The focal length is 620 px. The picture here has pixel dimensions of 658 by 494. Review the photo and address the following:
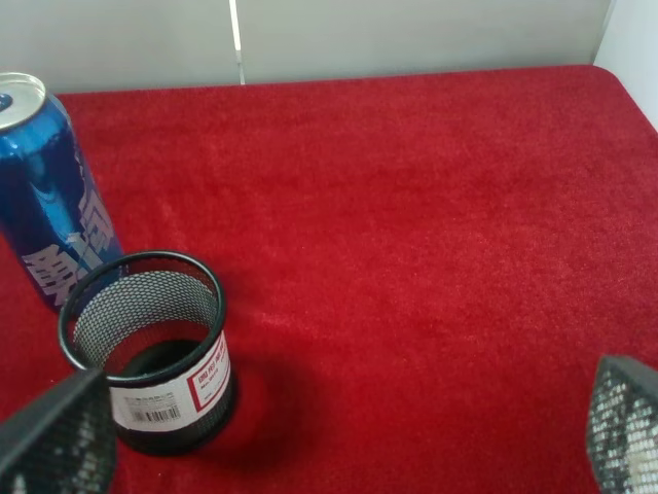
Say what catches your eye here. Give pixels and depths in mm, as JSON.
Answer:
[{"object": "cup", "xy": [148, 350], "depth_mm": 425}, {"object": "can", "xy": [51, 197], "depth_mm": 373}]

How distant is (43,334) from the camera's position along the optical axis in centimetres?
44.2

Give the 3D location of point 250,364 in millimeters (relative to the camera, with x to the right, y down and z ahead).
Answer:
(-56, 80, 429)

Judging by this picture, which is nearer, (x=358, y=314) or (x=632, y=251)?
(x=358, y=314)

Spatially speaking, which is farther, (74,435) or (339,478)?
(339,478)

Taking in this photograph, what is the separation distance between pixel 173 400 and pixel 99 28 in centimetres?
42.8

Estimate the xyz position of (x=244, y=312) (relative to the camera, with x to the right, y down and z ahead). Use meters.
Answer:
(-0.064, 0.048, 0.459)

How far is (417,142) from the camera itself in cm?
59.4

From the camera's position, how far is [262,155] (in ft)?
1.889

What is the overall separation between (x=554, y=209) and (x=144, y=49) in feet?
1.401

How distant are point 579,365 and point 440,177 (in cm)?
20.5

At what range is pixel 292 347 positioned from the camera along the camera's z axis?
1.443ft

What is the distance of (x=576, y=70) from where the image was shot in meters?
0.681

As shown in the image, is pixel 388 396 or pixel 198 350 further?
pixel 388 396

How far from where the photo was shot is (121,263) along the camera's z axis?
1.210ft

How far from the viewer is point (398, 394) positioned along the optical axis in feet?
1.368

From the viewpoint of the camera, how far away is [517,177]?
1.852ft

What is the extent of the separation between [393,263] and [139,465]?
0.231m
